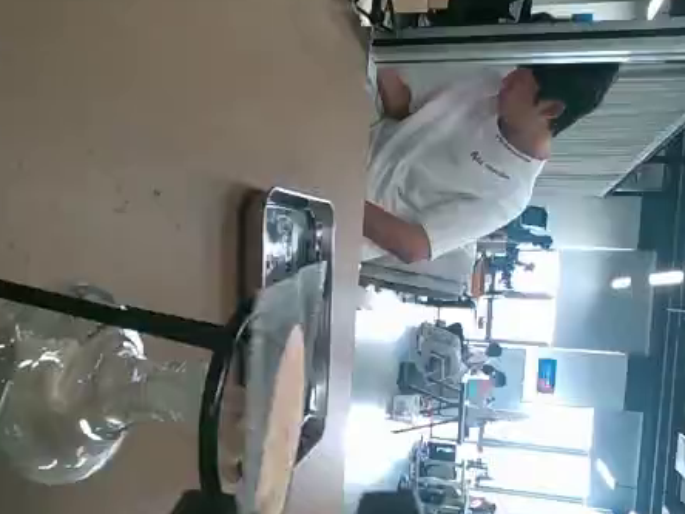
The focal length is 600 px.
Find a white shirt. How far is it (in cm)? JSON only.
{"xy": [446, 172], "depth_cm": 145.2}
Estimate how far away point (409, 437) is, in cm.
628.1
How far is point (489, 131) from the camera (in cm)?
143.3
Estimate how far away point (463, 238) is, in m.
1.464
